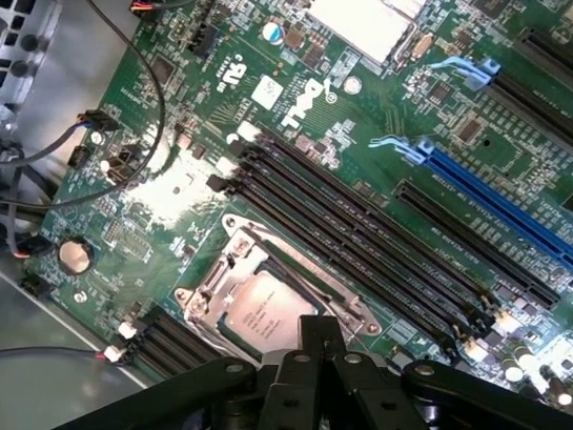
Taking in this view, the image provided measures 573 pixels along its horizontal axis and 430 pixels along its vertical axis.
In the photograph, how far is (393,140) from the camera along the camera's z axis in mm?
180

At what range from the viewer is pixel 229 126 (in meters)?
0.212

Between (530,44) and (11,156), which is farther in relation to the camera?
(11,156)

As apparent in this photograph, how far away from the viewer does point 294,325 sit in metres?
0.221

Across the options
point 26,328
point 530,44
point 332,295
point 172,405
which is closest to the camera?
point 172,405

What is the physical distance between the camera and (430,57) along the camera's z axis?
18.4 centimetres

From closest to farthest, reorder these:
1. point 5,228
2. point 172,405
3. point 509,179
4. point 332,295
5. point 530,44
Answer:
point 172,405 < point 530,44 < point 509,179 < point 332,295 < point 5,228

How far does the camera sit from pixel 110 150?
229 mm

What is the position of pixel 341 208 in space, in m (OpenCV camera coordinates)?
(0.027, -0.003, 0.207)

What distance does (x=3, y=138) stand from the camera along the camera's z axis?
10.16 inches

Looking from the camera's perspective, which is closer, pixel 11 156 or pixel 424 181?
pixel 424 181

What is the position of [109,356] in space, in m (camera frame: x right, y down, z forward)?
(-0.103, 0.083, 0.240)

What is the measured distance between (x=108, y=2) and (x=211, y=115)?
0.288ft

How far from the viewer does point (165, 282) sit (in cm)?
24.2

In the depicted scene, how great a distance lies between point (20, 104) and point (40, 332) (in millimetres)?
139

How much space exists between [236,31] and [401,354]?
18.6cm

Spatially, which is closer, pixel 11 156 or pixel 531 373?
pixel 531 373

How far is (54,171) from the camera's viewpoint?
0.259 metres

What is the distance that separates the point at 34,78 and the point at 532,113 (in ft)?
0.880

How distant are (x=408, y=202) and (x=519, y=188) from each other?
0.052 m

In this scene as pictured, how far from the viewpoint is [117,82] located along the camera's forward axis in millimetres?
219

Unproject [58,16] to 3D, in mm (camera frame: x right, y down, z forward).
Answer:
(-130, -114, 234)

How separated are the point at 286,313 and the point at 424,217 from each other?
87mm
